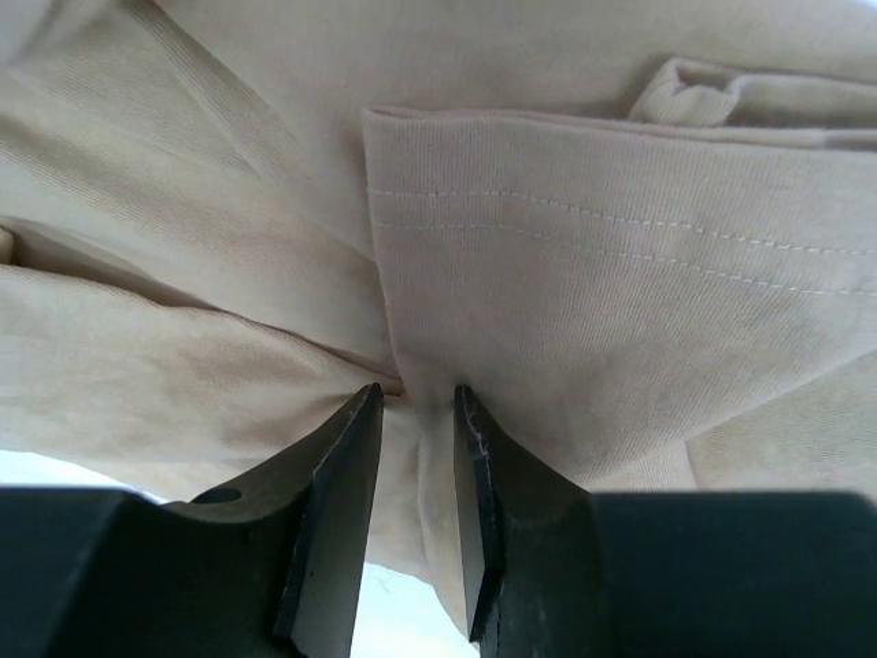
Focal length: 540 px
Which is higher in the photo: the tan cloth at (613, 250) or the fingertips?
The tan cloth at (613, 250).
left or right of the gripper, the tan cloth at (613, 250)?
Right.
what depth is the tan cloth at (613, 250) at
~4.0in.
